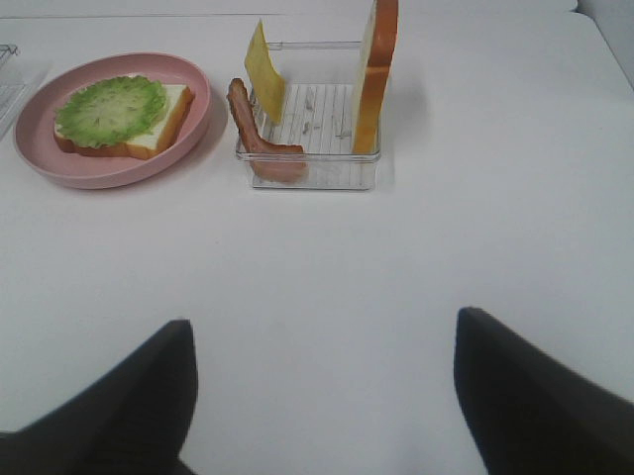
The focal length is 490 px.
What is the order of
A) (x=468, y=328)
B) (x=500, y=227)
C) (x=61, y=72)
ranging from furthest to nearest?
(x=61, y=72), (x=500, y=227), (x=468, y=328)

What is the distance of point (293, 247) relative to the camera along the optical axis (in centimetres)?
43.3

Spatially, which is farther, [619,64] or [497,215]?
[619,64]

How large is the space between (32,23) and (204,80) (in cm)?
35.2

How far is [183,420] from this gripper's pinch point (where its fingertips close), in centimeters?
3.5

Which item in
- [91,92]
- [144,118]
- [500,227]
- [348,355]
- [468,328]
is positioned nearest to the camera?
[468,328]

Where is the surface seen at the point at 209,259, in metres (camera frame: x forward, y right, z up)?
(0.431, -0.093, -0.036)

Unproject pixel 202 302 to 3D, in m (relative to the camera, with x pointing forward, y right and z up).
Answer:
(0.403, -0.093, -0.068)

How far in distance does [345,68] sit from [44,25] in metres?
0.452

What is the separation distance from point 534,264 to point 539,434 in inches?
14.08

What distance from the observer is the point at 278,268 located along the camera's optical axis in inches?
16.55

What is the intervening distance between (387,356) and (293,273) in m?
0.104

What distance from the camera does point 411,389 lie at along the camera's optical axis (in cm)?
34.8

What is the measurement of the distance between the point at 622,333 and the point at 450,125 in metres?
0.258

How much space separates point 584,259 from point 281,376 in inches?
10.33

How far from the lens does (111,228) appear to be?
0.460 m

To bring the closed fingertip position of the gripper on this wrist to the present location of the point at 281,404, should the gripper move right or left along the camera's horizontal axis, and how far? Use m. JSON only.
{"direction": "left", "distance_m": 0.029}

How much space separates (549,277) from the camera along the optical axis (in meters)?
0.400

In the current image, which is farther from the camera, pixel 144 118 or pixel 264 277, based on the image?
pixel 144 118

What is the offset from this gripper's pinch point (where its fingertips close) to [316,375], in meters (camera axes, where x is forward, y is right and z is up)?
(0.242, -0.005, -0.074)

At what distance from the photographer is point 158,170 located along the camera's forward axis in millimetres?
488

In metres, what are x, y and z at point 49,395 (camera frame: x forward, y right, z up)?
(0.361, -0.193, -0.128)

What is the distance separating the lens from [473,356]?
0.353 feet

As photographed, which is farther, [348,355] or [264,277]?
[264,277]

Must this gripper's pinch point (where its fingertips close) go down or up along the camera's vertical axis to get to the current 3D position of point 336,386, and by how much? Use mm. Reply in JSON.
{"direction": "down", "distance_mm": 80}

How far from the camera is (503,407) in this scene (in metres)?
0.094

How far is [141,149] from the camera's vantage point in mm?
498
